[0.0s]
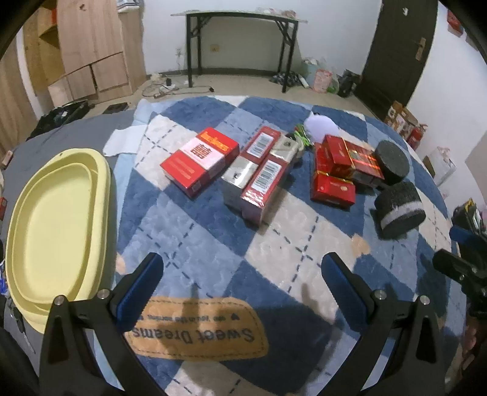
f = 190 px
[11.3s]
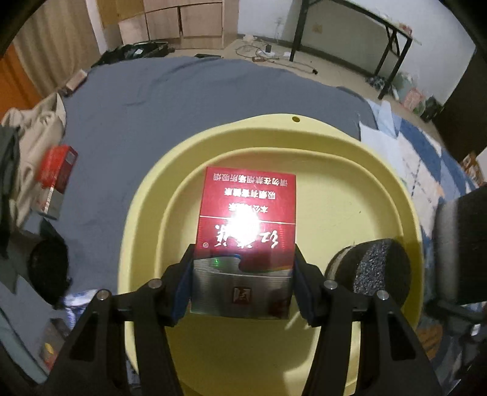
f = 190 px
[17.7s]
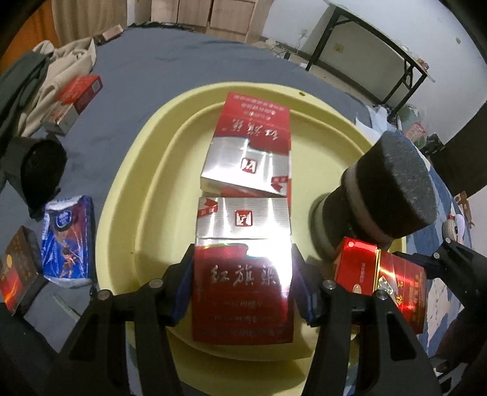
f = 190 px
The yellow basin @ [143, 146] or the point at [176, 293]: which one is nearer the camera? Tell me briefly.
the point at [176, 293]
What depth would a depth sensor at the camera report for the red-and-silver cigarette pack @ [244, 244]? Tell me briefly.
Depth: 9.8cm.
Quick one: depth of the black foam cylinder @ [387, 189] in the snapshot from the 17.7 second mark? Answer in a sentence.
The camera is 7.9cm from the black foam cylinder @ [387, 189] in the snapshot from the 17.7 second mark.
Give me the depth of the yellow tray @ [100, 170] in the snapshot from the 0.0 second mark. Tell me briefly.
Roughly 19.0cm from the viewpoint.
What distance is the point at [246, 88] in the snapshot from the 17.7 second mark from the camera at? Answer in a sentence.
Its depth is about 15.5cm.
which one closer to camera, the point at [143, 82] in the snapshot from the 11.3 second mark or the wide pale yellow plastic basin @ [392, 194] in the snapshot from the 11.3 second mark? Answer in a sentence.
The wide pale yellow plastic basin @ [392, 194] in the snapshot from the 11.3 second mark is in front.
